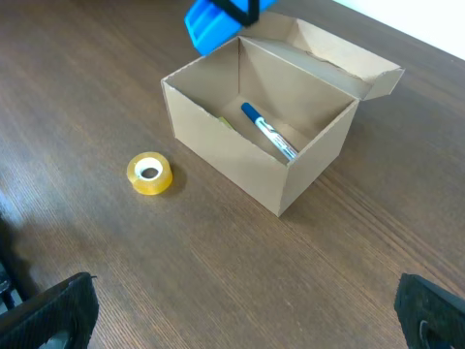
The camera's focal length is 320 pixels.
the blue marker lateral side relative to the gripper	Right
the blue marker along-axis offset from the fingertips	0.355 m
